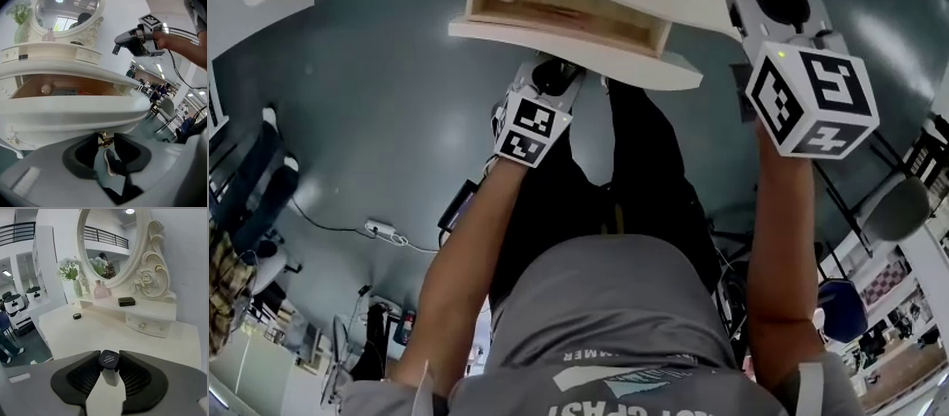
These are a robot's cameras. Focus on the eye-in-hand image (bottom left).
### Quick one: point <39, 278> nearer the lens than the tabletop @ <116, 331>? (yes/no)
no

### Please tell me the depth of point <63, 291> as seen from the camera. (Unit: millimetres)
1238

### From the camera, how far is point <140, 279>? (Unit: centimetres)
32.2

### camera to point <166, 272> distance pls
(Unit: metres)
0.236

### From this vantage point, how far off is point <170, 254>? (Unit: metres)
0.218

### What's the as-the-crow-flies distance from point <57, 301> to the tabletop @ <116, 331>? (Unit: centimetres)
119.2

